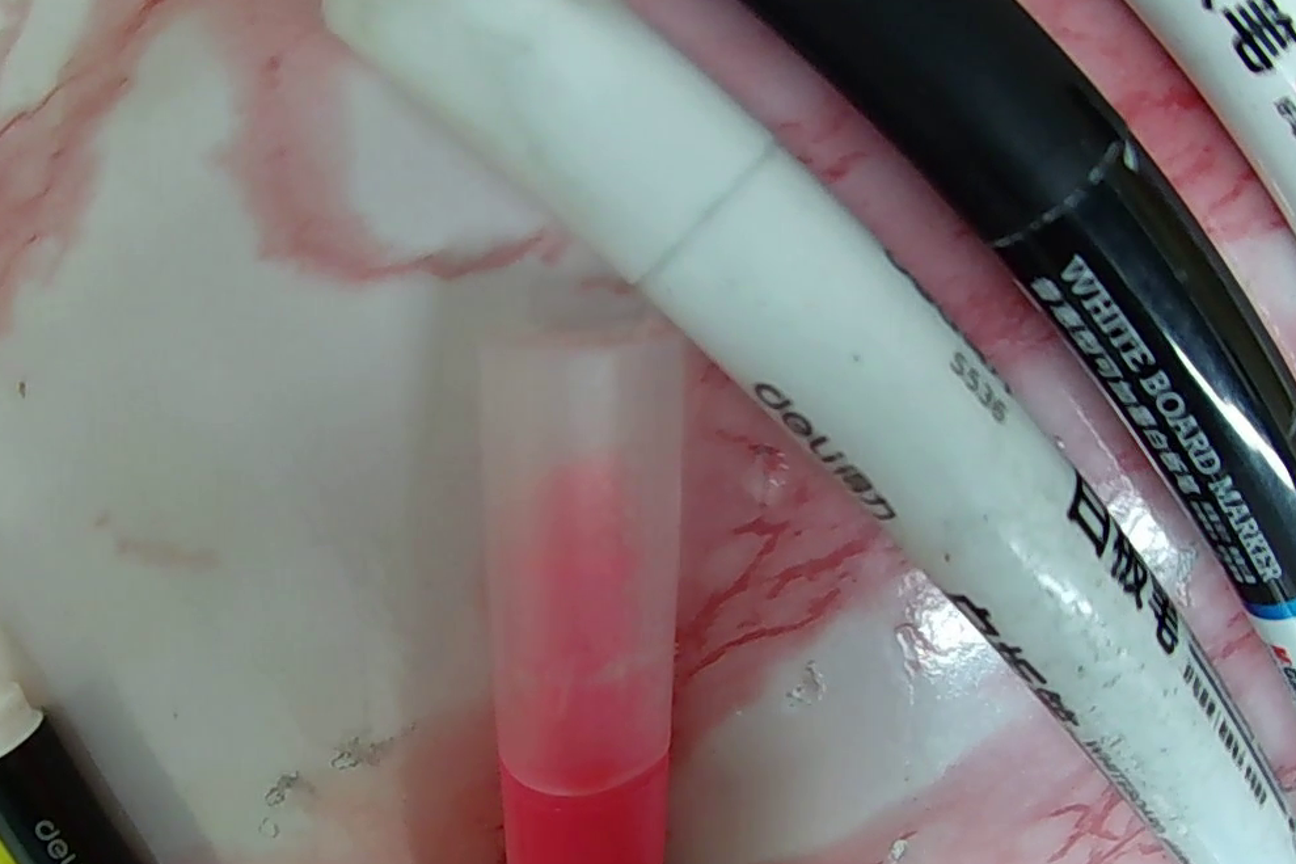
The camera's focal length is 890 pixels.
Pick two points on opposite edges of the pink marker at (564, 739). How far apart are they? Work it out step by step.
Real span ≈ 1.5 cm
Opposite edges: (498, 739), (668, 739)
Apparent span = 668 - 498 = 170 px
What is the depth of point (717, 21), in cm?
6.2
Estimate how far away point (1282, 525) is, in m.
0.054
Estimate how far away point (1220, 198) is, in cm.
6.0
